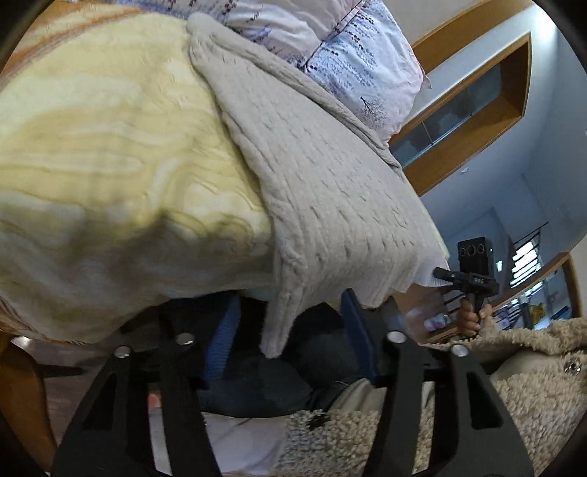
Depth reading at point (246, 135)? Give it in centimeters.
Answer:
8.6 centimeters.
Please compare point (230, 234) and point (430, 161) and say which is nearer to the camera.
Answer:
Point (230, 234).
i need the depth for point (200, 346)
Give it in centimeters.
Answer:
7.2 centimeters.
Estimate how far from the lens point (187, 254) is. Give it in centimeters.
Answer:
6.3 centimeters.
Distance of point (178, 72) from the lens? Give it in centimeters.
Answer:
9.1 centimeters.
how far is it point (178, 72) to point (430, 161)
Give it in centimeters.
Answer:
206.4 centimeters.
What is the depth value of point (331, 55)? Give it in centimeters.
Answer:
38.3 centimeters.
